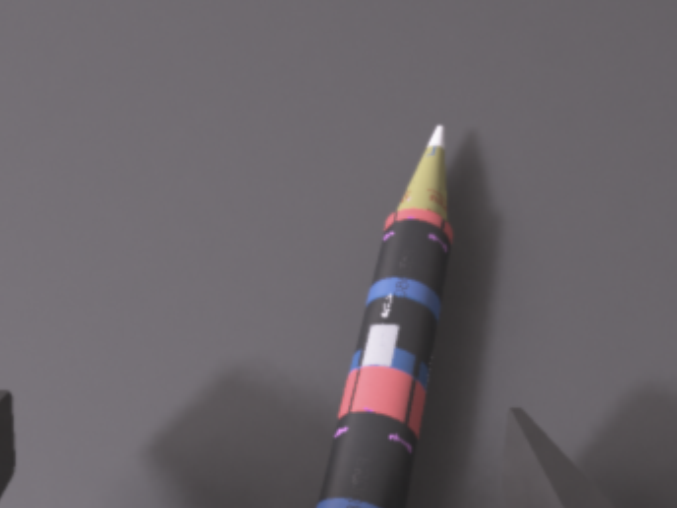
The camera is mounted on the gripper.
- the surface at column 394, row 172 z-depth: 240mm
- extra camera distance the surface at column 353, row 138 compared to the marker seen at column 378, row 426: 77mm
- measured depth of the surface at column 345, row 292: 213mm
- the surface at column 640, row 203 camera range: 230mm
